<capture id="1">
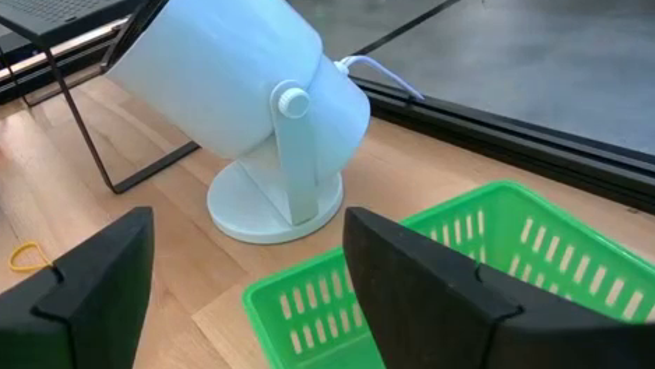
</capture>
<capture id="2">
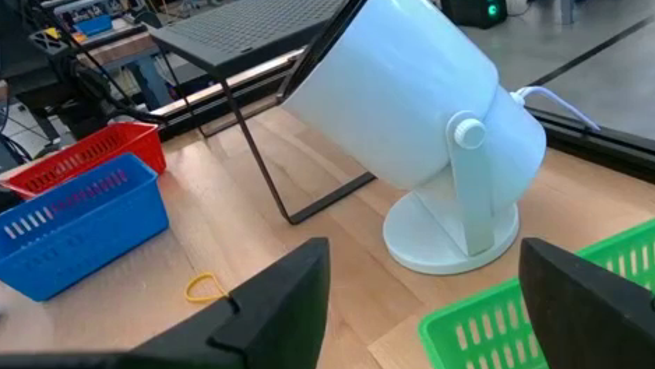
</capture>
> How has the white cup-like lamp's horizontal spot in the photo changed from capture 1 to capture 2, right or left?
right
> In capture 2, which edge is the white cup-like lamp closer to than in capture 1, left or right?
right
